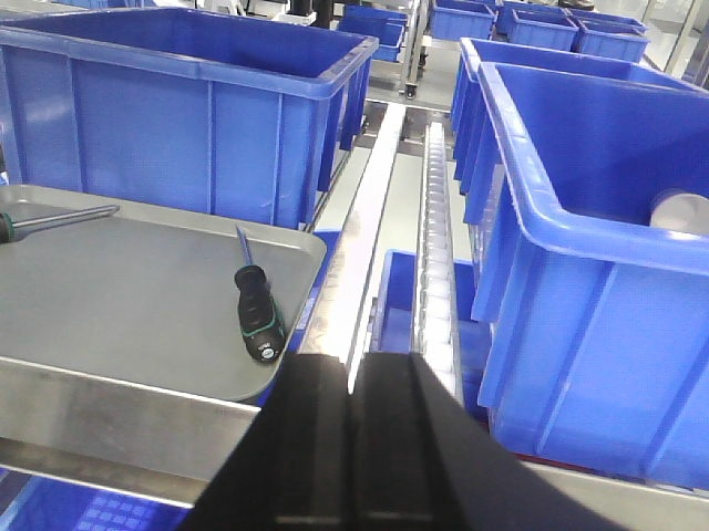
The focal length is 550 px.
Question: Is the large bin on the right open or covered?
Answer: It is open at the top.

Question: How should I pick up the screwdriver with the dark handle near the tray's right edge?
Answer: Grip it around the middle of its thick handle and lift it straight up, keeping clear of the tray's rim.

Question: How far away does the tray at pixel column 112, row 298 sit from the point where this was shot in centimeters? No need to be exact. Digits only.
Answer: 43

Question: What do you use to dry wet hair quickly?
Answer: A hair dryer

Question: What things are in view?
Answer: Blue bins, a grey tray, screwdrivers, metal rails

